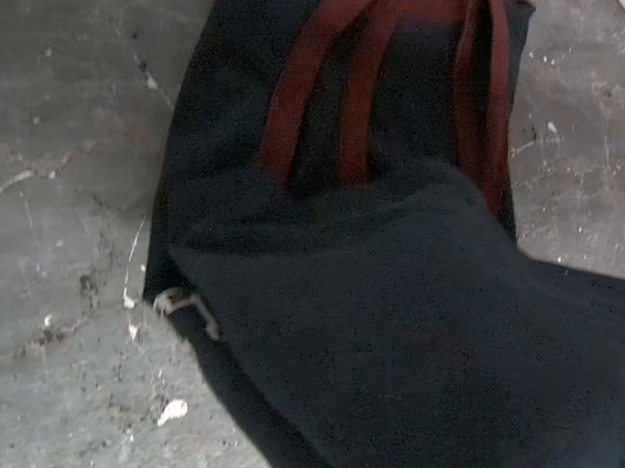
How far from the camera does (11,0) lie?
0.292 m

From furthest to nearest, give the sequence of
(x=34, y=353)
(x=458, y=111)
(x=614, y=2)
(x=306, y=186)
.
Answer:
(x=614, y=2) > (x=458, y=111) > (x=306, y=186) > (x=34, y=353)

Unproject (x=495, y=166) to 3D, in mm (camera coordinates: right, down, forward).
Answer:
(114, -41, 343)

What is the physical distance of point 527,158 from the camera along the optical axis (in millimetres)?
375

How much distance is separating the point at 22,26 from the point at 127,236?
0.089 metres

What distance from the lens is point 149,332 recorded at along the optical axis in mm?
293

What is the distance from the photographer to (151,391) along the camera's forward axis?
0.954 feet

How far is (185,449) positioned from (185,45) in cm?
17.9

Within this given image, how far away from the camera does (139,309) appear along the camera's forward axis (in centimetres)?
29.3

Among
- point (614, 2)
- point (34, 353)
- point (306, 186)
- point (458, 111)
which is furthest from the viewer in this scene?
point (614, 2)

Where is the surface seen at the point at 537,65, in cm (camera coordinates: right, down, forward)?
(16.0, -11.6, 38.6)

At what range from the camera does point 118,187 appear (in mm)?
296

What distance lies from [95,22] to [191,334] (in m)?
0.139

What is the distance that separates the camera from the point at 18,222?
0.284m

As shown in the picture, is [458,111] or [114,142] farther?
[458,111]

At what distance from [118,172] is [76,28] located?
0.197ft

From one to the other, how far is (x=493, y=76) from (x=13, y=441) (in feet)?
0.959

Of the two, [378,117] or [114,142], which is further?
[378,117]

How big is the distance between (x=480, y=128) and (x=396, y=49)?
0.222 ft

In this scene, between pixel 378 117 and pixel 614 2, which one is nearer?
pixel 378 117

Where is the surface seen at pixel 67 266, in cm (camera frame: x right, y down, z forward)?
(-9.5, 1.4, 28.7)

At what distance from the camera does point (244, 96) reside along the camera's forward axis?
11.98 inches

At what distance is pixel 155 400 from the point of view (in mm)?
291
